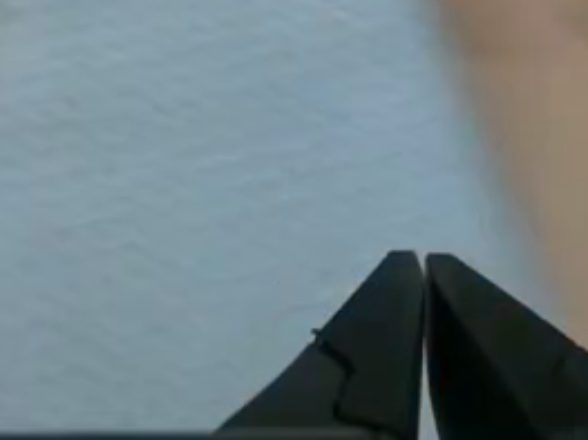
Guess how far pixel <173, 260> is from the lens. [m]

~0.186 m

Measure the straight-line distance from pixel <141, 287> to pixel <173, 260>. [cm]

~1.0 cm

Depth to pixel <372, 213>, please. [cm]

~19.5 cm

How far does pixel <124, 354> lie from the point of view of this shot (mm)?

~180 mm

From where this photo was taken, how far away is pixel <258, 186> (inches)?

~7.6 in

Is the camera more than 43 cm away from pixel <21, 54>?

no

